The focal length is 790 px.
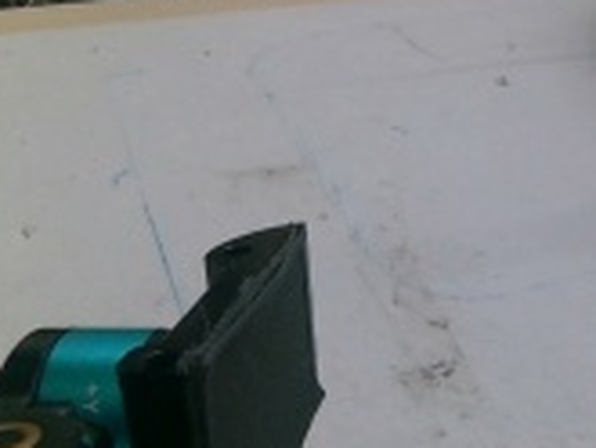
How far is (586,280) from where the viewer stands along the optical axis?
217mm

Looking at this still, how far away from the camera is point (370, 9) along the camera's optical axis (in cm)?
37.3

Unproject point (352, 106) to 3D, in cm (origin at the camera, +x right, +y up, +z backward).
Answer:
(2.1, 4.4, -30.0)

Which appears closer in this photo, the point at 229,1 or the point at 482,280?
the point at 482,280

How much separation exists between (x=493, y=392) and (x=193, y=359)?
0.420 ft

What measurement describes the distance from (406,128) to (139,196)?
0.095 meters

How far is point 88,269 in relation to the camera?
233 mm

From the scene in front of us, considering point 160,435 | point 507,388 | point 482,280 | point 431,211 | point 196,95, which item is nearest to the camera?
point 160,435

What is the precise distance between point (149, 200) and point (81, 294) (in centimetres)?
4.3

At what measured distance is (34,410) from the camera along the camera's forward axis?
0.079m

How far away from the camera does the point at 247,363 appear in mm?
86

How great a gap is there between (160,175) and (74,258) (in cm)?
4.4

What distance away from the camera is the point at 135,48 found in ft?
1.121

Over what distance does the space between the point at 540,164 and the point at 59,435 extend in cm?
22.1

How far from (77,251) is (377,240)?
0.084m

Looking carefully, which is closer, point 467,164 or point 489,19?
point 467,164

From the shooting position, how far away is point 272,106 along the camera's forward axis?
0.303 meters

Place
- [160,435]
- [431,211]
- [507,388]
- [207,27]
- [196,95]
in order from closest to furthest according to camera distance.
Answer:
1. [160,435]
2. [507,388]
3. [431,211]
4. [196,95]
5. [207,27]

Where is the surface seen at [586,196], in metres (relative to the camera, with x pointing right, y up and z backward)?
(0.096, 0.010, -0.250)

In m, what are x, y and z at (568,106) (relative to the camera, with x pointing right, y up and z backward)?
(0.106, 0.047, -0.297)

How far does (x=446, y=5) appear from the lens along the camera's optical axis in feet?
1.232

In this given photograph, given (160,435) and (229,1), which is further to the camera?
(229,1)

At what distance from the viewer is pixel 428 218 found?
0.244m
